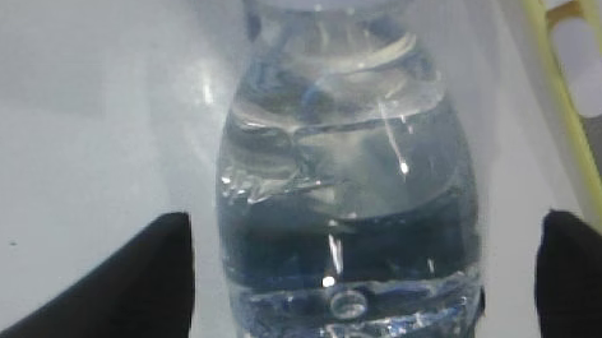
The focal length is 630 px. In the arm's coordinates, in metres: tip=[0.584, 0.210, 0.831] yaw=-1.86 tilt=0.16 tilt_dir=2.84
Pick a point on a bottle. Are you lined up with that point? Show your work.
Bottle: pixel (347, 193)
Spot straight below the gripper: (366, 220)
Error right in the picture ≈ -0.004 m
Error up in the picture ≈ 0.002 m
Picture right, in the arm's axes = (cos(yaw), sin(yaw)) = (cos(-1.86), sin(-1.86)) = (-0.285, -0.958)
Picture up, in the arm's axes = (-sin(yaw), cos(yaw)) = (0.958, -0.285)
Move = error right × picture right + error up × picture up = -0.004 × (-0.285, -0.958) + 0.002 × (0.958, -0.285) = (0.003, 0.003) m
Goal = tip + move = (0.584, 0.210) + (0.003, 0.003) = (0.587, 0.213) m
Distance to move = √(0.003² + 0.003²) = 0.004 m
Lined up (within 0.02 m)? 0.004 < 0.02, so yes
